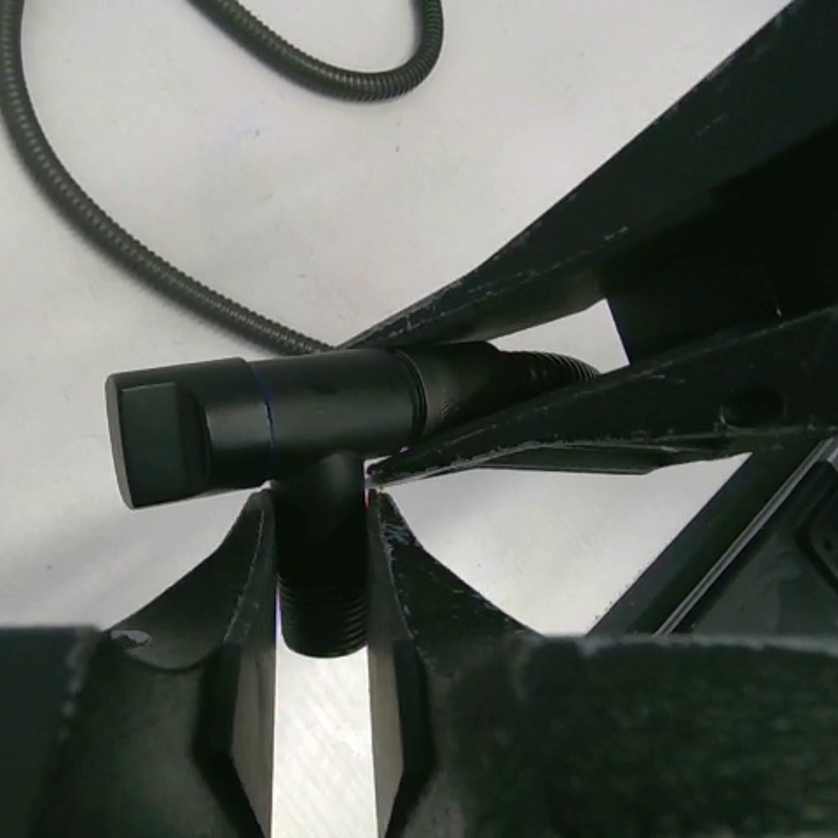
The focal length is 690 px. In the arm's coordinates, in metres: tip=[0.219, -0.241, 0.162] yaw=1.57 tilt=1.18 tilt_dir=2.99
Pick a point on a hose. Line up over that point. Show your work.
Hose: pixel (339, 82)
Where the gripper would land: (327, 508)
Offset right in the picture ≈ 0.051 m
Offset up in the picture ≈ 0.241 m
Picture right, in the arm's axes = (cos(yaw), sin(yaw)) = (cos(1.57), sin(1.57)) = (0.001, 1.000)
Picture up, in the arm's axes = (-sin(yaw), cos(yaw)) = (-1.000, 0.001)
Move = offset right × picture right + offset up × picture up = 0.051 × (0.001, 1.000) + 0.241 × (-1.000, 0.001) = (-0.241, 0.051) m
Goal = tip + move = (0.219, -0.241) + (-0.241, 0.051) = (-0.022, -0.190) m
Distance to move = √((-0.241)² + 0.051²) = 0.246 m
Lined up before moving (within 0.02 m)? 0.246 ≥ 0.02, so no
